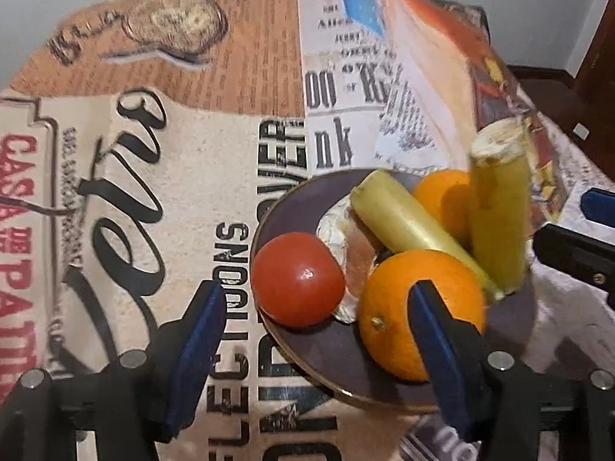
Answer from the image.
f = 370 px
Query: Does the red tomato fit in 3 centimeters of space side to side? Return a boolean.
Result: False
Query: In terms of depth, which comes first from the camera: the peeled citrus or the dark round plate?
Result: The dark round plate.
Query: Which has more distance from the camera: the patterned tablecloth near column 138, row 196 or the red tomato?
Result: The patterned tablecloth.
